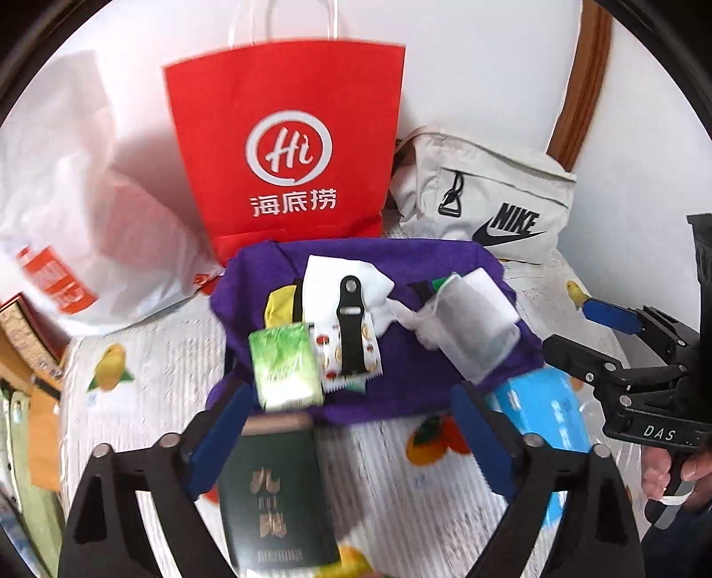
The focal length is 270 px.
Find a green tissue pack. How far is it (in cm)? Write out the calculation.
Position in the image: (285, 365)
Edge pixels: (253, 373), (321, 362)
Apparent size = sqrt((321 - 253)**2 + (373 - 362)**2) = 69 px
Real size ~ 6.0 cm
Distance = focal length * real size / apparent size = 270 * 6.0 / 69 = 23.5 cm
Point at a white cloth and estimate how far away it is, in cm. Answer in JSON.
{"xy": [325, 276], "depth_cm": 25.2}
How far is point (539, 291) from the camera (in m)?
0.37
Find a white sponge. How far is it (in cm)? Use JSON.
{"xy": [483, 278], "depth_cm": 30.2}
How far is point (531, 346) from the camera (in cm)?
26.6
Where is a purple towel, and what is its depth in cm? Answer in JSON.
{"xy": [401, 262], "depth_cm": 35.2}
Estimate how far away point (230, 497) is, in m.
0.14
